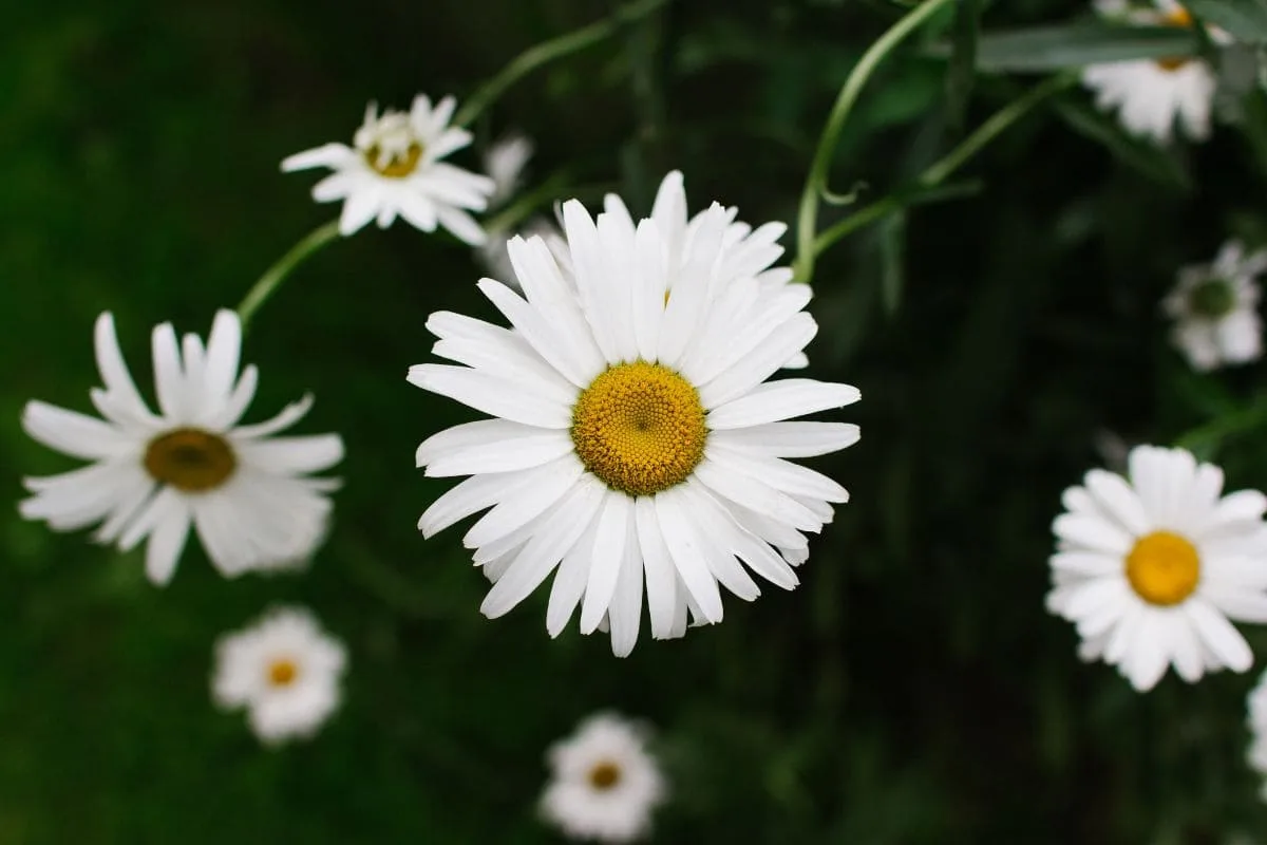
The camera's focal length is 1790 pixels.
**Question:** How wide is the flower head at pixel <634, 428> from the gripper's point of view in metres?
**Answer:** 0.070 m

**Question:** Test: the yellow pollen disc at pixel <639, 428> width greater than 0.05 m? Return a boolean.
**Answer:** false

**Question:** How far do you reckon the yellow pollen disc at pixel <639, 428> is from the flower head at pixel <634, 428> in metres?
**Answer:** 0.001 m

